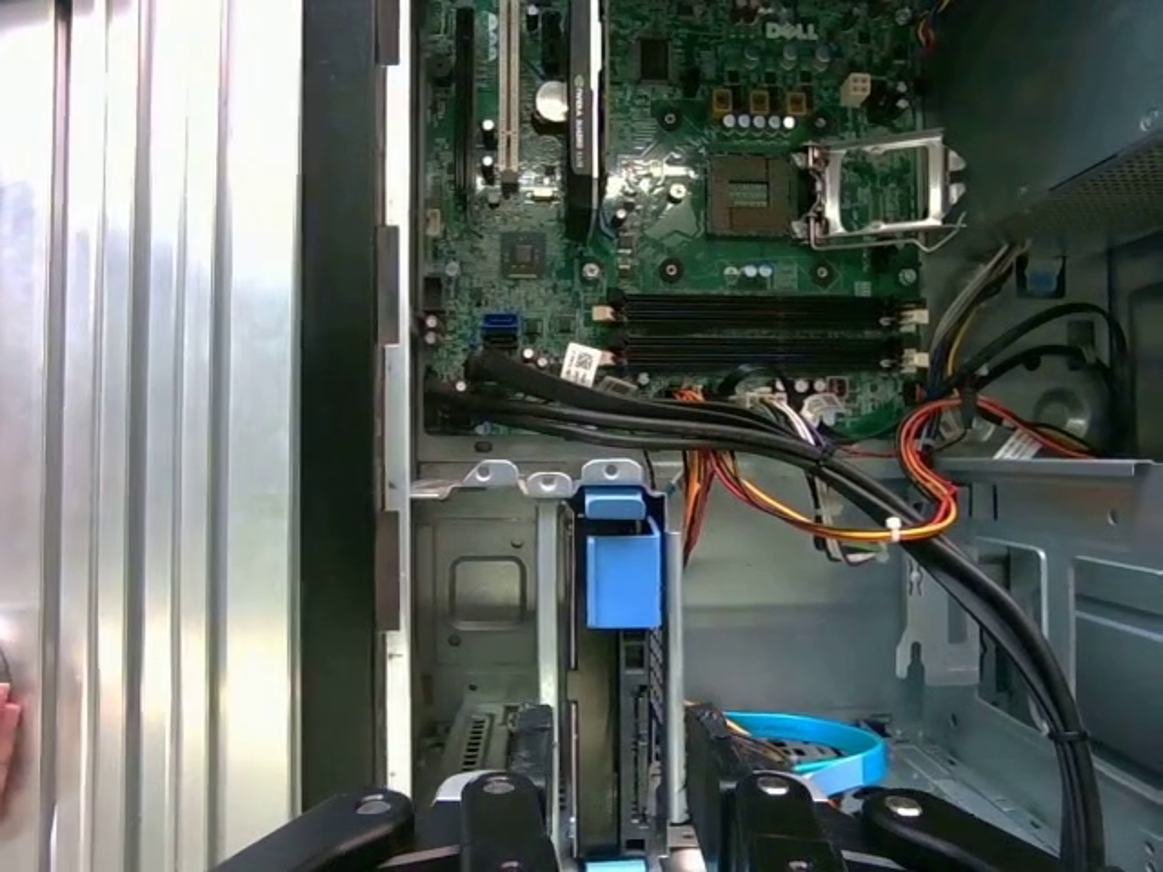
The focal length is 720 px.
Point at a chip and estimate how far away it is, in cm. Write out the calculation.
Position in the image: (522, 249)
Opposite edges: (523, 233), (523, 278)
Size in the image = 278 − 233 = 45 px
Real size ≈ 2.2 cm
Depth = focal length × real size ÷ size in the image = 720 × 2.2 ÷ 45 = 35.2 cm
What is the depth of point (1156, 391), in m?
0.339
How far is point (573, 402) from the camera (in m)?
0.275
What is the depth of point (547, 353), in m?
0.344
